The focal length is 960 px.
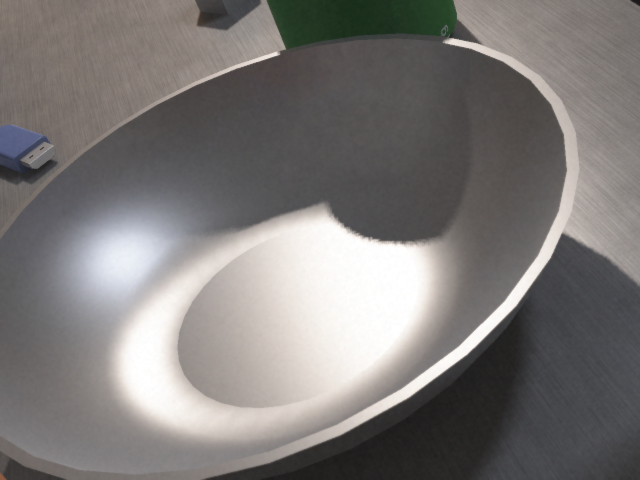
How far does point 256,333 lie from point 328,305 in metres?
0.023

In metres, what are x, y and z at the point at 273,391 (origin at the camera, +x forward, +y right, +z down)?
(0.269, -0.013, 0.042)

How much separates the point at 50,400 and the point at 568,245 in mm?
154

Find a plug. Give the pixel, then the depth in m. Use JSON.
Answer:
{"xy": [23, 148], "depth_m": 0.428}

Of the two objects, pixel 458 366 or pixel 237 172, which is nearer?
pixel 458 366

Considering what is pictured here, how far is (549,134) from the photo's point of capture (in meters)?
0.259

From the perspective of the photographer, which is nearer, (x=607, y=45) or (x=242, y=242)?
(x=242, y=242)

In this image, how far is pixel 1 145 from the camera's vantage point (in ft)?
1.439

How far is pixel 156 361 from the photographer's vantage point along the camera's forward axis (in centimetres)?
29.4

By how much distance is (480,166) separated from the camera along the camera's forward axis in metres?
0.292

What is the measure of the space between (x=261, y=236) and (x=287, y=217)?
0.011 m

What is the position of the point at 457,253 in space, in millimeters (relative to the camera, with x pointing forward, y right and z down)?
(284, 41, 4)

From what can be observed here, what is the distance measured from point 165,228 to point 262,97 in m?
0.058

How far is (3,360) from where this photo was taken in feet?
0.901

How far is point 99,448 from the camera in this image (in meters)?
0.250

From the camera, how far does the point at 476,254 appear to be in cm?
27.6

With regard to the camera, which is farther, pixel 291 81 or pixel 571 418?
pixel 291 81

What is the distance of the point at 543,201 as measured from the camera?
0.252 m
